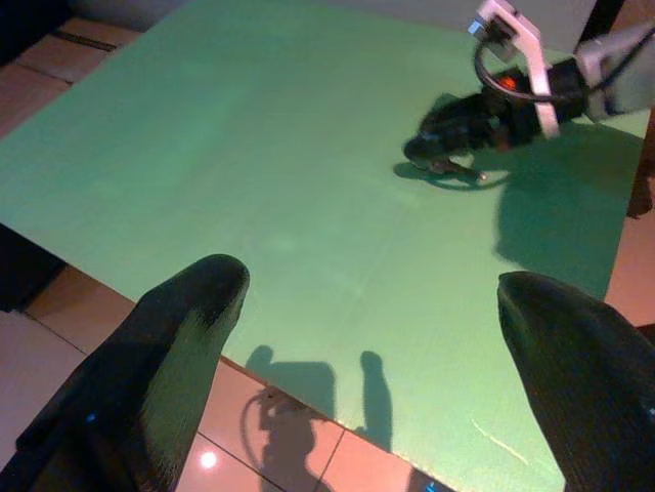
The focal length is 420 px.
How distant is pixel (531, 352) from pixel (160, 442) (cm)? ~7.4 centimeters.
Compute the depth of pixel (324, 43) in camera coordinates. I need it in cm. ~48.5 centimeters.
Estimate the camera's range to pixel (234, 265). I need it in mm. ~98 millimeters.
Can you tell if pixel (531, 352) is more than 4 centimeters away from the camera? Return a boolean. True
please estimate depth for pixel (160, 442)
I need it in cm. ~6.4 centimeters.
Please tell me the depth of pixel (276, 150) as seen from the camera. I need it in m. ~0.401 meters.
